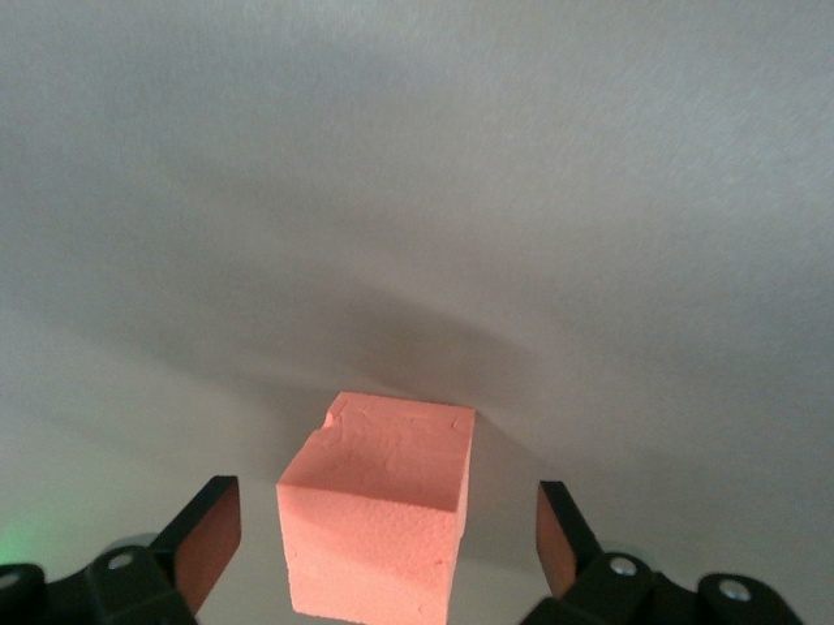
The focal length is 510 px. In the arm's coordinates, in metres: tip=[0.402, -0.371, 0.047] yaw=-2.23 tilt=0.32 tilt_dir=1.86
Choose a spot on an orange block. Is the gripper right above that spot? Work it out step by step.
Orange block: at (378, 521)
Going straight down, the gripper lands at: (389, 508)
Gap right in the image: about -0.002 m
Gap up in the image: about 0.002 m
Image right, in the arm's axes = (cos(yaw), sin(yaw)) = (cos(-2.23), sin(-2.23)) = (-0.612, -0.790)
Image up, in the arm's axes = (-sin(yaw), cos(yaw)) = (0.790, -0.612)
Move = gap right * image right + gap up * image up = -0.002 * (-0.612, -0.790) + 0.002 * (0.790, -0.612) = (0.003, 0.000) m
Target = tip + move = (0.402, -0.371) + (0.003, 0.000) = (0.405, -0.371) m
Distance to move = sqrt(0.003^2 + 0.000^2) = 0.003 m
Lined up (within 0.02 m)? 0.003 < 0.02, so yes
